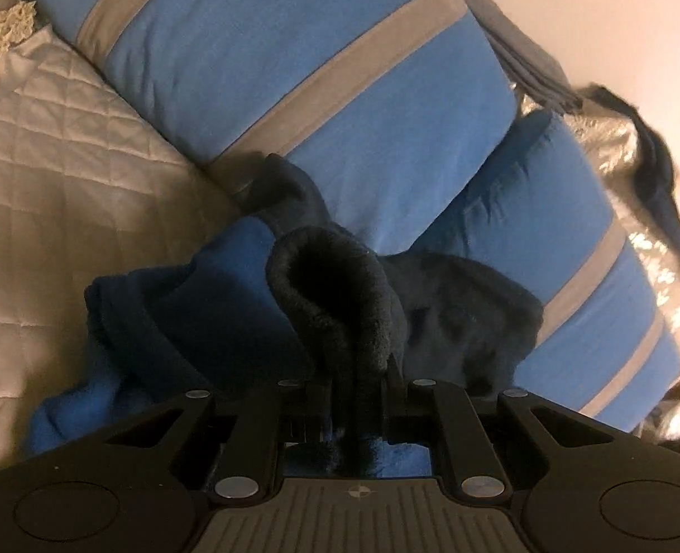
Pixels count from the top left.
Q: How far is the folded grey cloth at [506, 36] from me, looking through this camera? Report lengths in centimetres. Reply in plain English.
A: About 44.1 cm from the camera.
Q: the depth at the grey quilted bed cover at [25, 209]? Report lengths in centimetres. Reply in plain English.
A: The grey quilted bed cover at [25, 209] sits about 22.6 cm away.
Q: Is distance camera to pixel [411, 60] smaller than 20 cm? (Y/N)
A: N.
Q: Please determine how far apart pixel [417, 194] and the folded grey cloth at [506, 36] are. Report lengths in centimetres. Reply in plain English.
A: It comes to 26.5 cm.
